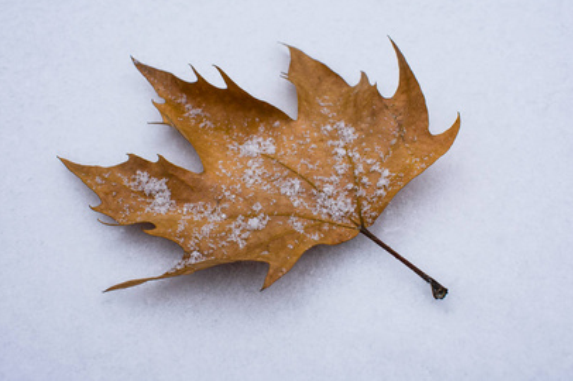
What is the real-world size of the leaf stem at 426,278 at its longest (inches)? My estimate is 1.6 inches.
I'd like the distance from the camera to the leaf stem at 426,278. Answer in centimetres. Estimated at 24.5 centimetres.
